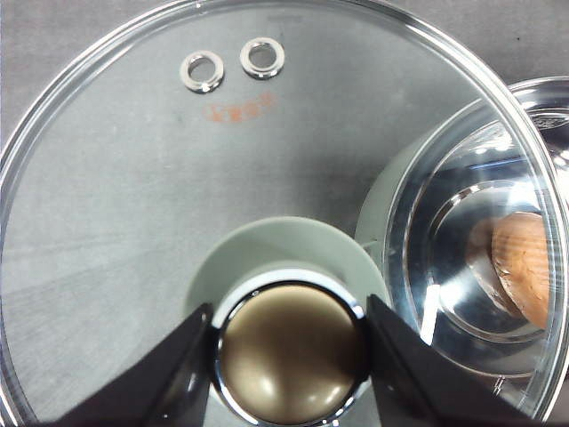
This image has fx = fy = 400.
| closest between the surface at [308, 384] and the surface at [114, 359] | The surface at [308, 384] |
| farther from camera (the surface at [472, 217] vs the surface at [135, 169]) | The surface at [135, 169] |
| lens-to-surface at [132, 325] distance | 0.397 metres |
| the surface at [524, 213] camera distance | 0.314 metres |
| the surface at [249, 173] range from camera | 0.406 metres |
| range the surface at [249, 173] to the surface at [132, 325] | 0.188 metres |
